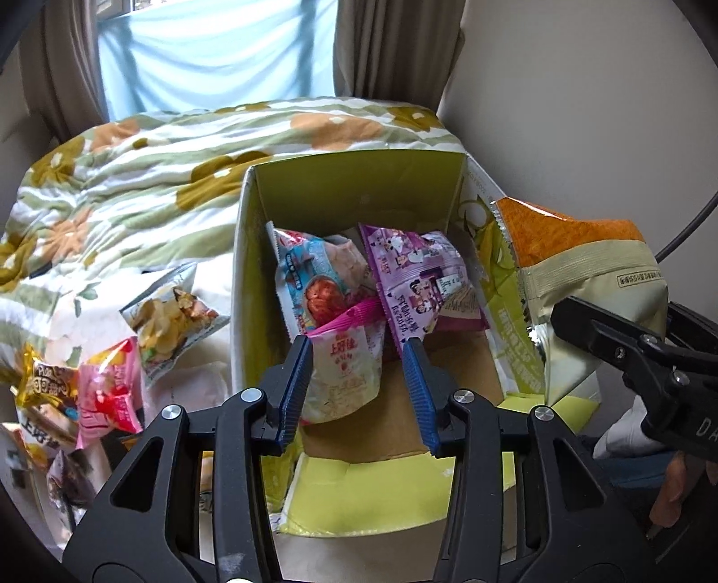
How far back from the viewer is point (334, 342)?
211mm

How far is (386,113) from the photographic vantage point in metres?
0.991

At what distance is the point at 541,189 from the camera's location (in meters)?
0.686

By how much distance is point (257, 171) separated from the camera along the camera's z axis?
0.255 m

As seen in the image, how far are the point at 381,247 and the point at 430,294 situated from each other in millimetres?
63

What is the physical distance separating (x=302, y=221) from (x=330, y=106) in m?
0.911

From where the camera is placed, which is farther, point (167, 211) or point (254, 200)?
point (167, 211)

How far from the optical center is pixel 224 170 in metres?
0.687

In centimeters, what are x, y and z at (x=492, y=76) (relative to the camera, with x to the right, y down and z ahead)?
(51.6, -77.1, 76.8)

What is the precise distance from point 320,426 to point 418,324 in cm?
13.5

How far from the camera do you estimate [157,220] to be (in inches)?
23.40

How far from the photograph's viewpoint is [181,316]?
223 millimetres

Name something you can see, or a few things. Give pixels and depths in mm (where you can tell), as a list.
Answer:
- purple packet (413, 278): 250 mm
- pink snack packet (346, 376): 216 mm
- gold-wrapped packet (44, 381)
- potato-chip bag (175, 323): 218 mm
- pink-and-red packet (112, 394)
- light-blue packet (309, 278): 235 mm

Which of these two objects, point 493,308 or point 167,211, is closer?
point 493,308

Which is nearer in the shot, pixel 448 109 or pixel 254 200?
pixel 254 200

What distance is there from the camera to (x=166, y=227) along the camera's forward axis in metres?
0.588

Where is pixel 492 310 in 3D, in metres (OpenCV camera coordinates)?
(0.153, 0.039, 0.289)

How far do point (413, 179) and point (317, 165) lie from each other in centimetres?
11.3
